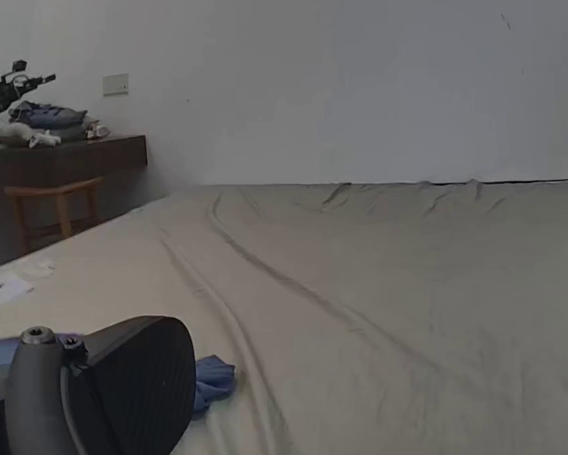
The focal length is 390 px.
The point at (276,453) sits 365 millimetres from the camera.
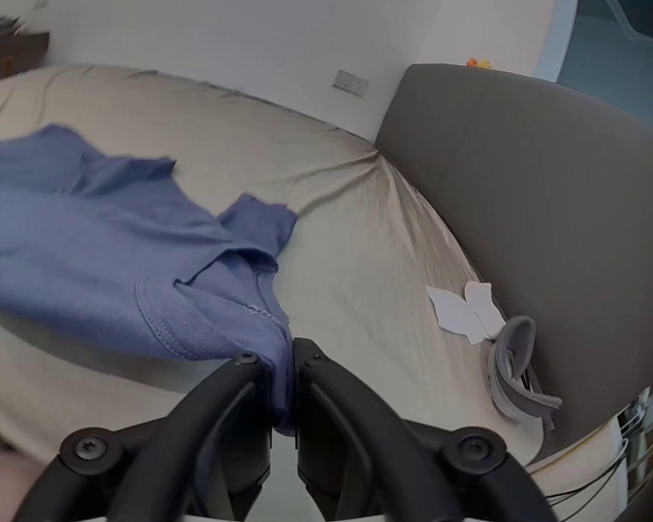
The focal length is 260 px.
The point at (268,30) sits 930 millimetres from the camera.
